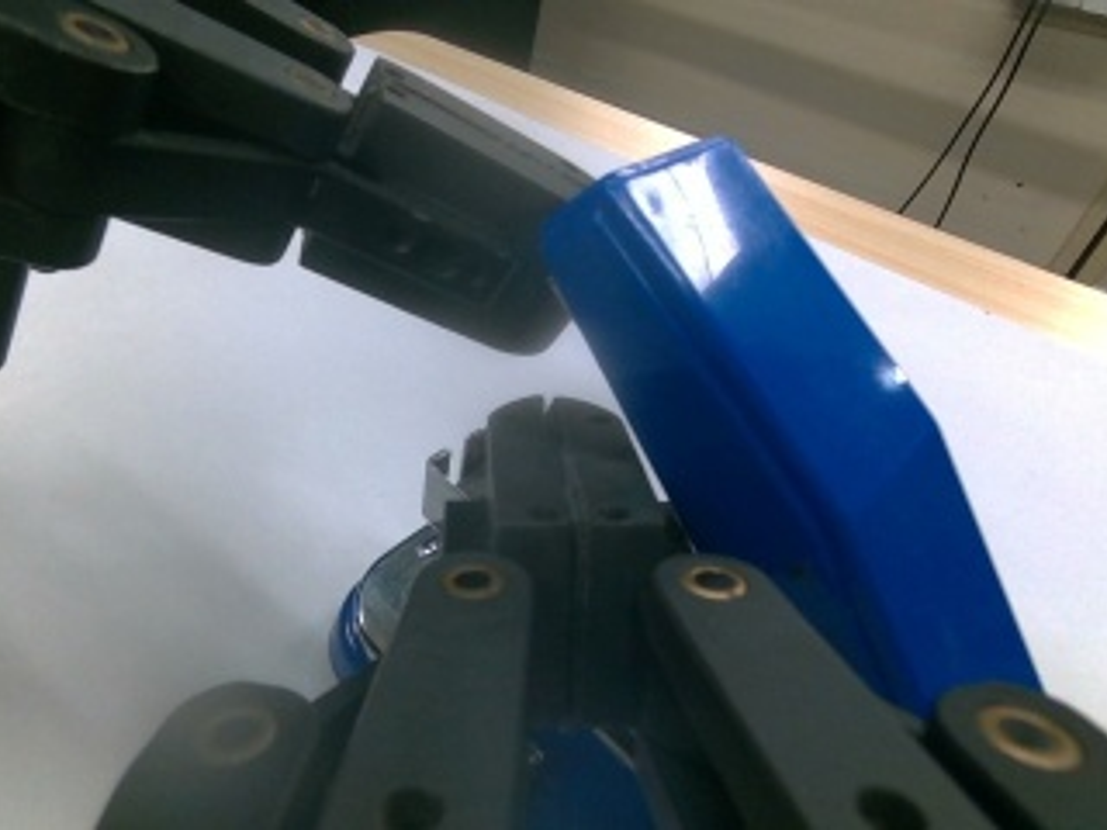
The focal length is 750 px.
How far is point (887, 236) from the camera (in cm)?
33.0
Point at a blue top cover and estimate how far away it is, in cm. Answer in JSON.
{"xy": [776, 413], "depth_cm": 6.7}
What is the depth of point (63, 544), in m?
0.156
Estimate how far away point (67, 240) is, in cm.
6.7
